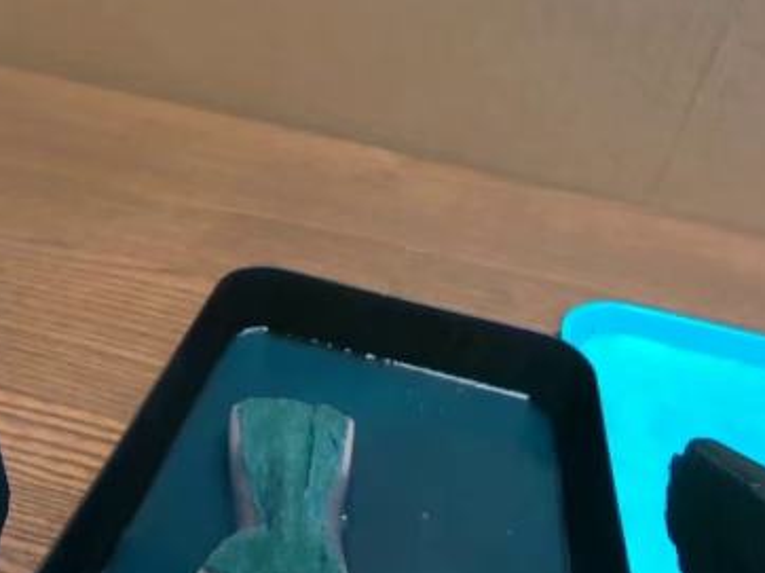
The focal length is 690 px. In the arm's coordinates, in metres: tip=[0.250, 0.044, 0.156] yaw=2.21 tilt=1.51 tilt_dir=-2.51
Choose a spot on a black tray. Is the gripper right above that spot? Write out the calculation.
Black tray: at (345, 320)
Going straight down, the gripper lands: below the picture
Error right in the picture ~ 0.027 m
Error up in the picture ~ 0.221 m
Picture right, in the arm's axes = (cos(yaw), sin(yaw)) = (cos(2.21), sin(2.21)) = (-0.597, 0.803)
Picture up, in the arm's axes = (-sin(yaw), cos(yaw)) = (-0.803, -0.597)
Move = error right * picture right + error up * picture up = 0.027 * (-0.597, 0.803) + 0.221 * (-0.803, -0.597) = (-0.194, -0.110) m
New position = tip + move = (0.250, 0.044) + (-0.194, -0.110) = (0.056, -0.066) m
Length of the move = sqrt((-0.194)**2 + (-0.110)**2) = 0.223 m
Lined up (within 0.02 m)? 0.223 >= 0.02, so no
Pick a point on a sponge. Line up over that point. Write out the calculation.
Sponge: at (275, 563)
Going straight down, the gripper lands: below the picture
Error right in the picture ~ 0.002 m
Error up in the picture ~ 0.078 m
Picture right, in the arm's axes = (cos(yaw), sin(yaw)) = (cos(2.21), sin(2.21)) = (-0.597, 0.803)
Picture up, in the arm's axes = (-sin(yaw), cos(yaw)) = (-0.803, -0.597)
Move = error right * picture right + error up * picture up = 0.002 * (-0.597, 0.803) + 0.078 * (-0.803, -0.597) = (-0.064, -0.045) m
New position = tip + move = (0.250, 0.044) + (-0.064, -0.045) = (0.186, -0.001) m
Length of the move = sqrt((-0.064)**2 + (-0.045)**2) = 0.078 m
Lined up already (within 0.02 m)? 0.078 >= 0.02, so no
